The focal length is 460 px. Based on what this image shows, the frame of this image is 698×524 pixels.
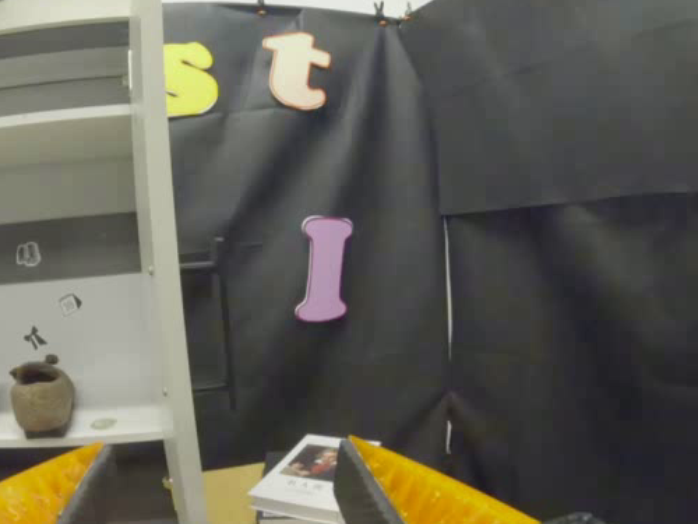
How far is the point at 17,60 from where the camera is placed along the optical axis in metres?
0.46

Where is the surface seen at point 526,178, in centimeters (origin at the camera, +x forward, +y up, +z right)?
(100.6, 22.4, 44.5)

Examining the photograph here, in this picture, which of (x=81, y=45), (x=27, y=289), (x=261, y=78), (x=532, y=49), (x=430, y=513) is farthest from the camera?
(x=261, y=78)

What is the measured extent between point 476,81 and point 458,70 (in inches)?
3.08

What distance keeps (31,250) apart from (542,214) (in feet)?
3.56

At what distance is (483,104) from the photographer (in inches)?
42.17

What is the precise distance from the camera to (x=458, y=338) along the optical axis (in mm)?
1282

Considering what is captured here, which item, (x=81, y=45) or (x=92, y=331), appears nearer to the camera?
(x=81, y=45)

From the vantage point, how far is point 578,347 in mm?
924

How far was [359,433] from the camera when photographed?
122.0cm

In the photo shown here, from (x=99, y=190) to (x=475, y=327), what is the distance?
1.02 meters

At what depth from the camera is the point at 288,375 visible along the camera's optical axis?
3.707 ft

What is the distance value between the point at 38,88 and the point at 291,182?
677 millimetres

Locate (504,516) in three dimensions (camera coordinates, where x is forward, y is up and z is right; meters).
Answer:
(0.094, -0.072, 0.047)

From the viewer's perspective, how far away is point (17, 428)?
0.43m

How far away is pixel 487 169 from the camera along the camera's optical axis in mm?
1110

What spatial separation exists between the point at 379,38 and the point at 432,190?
22.20 inches

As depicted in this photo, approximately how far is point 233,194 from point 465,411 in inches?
38.35

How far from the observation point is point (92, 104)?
636 mm

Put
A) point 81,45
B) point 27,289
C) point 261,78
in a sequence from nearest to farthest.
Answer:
point 81,45
point 27,289
point 261,78

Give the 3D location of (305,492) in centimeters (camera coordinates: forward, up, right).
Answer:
(69.3, -46.1, -5.1)

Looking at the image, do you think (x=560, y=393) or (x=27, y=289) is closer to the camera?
(x=27, y=289)
